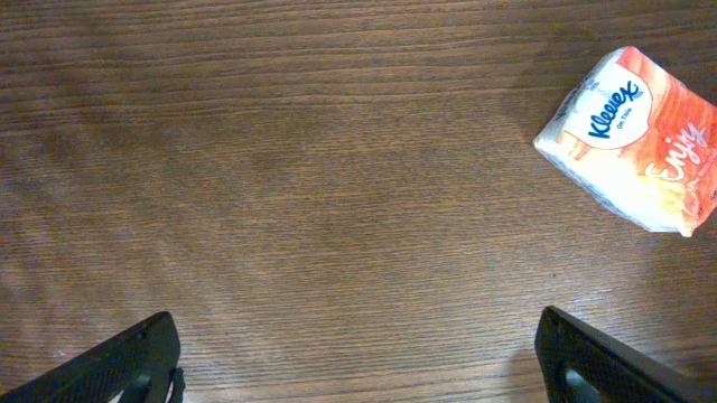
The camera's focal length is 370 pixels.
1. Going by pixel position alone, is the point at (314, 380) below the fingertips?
Yes.
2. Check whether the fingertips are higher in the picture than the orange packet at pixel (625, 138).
No.
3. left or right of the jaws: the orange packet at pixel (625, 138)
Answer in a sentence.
To reach the orange packet at pixel (625, 138), the hand has to go right.
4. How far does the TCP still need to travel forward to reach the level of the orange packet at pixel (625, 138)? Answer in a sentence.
The approach depth from the fingertips to the orange packet at pixel (625, 138) is about 76 mm.
